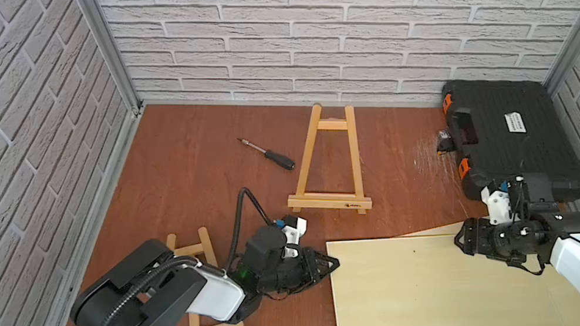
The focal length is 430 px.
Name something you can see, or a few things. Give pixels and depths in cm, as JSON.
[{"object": "small black orange tool", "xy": [445, 144], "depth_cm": 113.1}, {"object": "black screwdriver", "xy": [283, 161], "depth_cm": 109.0}]
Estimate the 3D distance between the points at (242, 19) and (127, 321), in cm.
78.7
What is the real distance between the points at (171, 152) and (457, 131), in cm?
75.6
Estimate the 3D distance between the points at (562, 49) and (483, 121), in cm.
29.1
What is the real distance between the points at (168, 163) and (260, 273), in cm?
51.0
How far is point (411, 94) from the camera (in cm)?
124.9
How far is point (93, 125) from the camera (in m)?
1.06
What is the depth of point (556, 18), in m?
1.06
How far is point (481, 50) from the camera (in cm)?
112.6
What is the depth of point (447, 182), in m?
1.07
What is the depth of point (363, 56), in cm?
115.4
